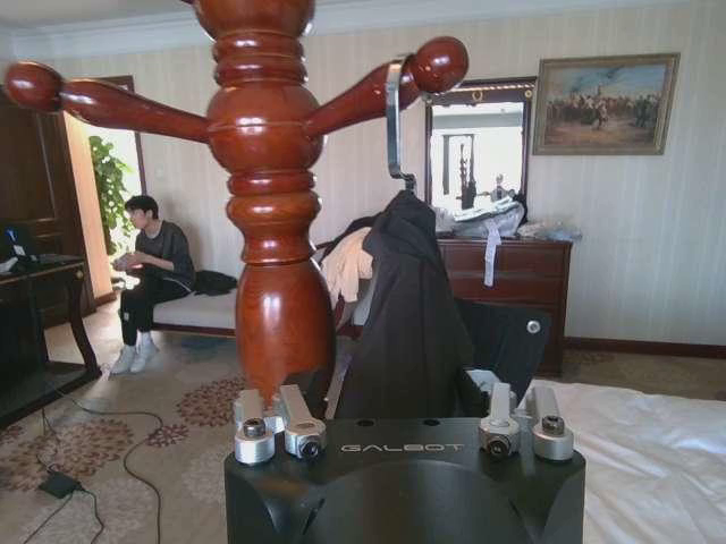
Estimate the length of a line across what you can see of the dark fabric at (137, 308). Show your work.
Physical span ≈ 44.5 cm
Edge pixels: (121, 325), (168, 280)
Span in pixels = √((168 − 121)² + (325 − 280)²) = 65 px
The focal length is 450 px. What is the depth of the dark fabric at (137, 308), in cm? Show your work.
Distance from the camera = focal length × physical span / span in pixels = 450 × 44.5 / 65 = 308.1 cm
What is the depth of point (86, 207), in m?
4.355
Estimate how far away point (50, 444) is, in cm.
225.4
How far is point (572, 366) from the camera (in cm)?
305.1
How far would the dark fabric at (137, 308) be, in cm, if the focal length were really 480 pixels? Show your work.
Distance from the camera = focal length × physical span / span in pixels = 480 × 44.5 / 65 = 328.6 cm
